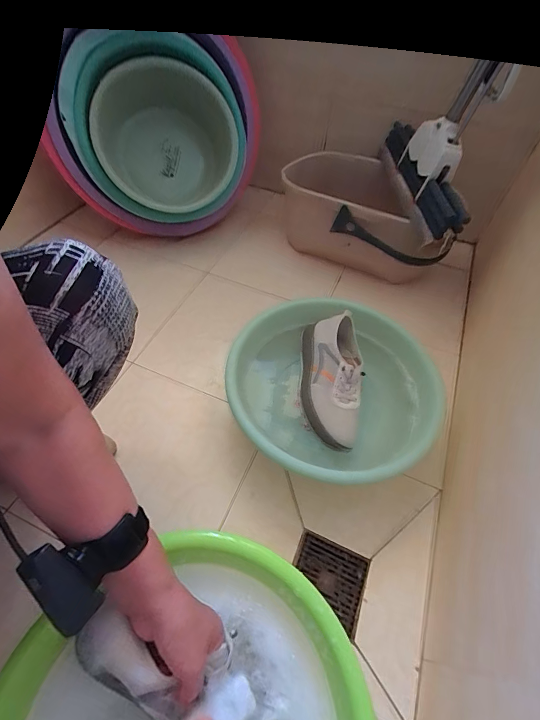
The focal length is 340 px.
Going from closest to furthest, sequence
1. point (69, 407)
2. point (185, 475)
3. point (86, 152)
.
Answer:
point (69, 407), point (185, 475), point (86, 152)

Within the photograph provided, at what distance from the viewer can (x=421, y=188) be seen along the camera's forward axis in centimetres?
70.8

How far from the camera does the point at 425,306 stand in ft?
3.05

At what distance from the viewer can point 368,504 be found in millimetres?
551

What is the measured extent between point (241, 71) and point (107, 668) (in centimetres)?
111.8

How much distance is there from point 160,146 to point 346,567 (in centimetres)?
98.6

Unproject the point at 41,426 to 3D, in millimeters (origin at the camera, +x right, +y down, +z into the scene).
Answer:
(-178, 52, 268)

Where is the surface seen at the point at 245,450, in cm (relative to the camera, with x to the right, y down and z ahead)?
(-4.1, 15.4, 58.6)

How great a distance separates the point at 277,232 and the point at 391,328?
1.654 feet

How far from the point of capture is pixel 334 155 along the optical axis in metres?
0.89

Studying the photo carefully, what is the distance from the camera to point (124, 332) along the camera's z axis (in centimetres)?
34.0

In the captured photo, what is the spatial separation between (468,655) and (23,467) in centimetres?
46.1

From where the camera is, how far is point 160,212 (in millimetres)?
799

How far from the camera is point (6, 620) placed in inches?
17.40

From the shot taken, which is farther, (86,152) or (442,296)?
(442,296)

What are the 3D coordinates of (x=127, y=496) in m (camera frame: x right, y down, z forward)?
(-0.133, 0.127, 0.321)

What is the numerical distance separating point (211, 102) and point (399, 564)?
1006 mm

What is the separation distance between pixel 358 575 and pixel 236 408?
0.29 meters

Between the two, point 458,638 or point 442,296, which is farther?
point 442,296

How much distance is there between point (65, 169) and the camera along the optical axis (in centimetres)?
75.4

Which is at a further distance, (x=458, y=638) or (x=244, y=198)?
(x=244, y=198)

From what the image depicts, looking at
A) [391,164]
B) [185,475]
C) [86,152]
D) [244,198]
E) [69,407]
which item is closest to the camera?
[69,407]

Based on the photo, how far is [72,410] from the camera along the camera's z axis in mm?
288
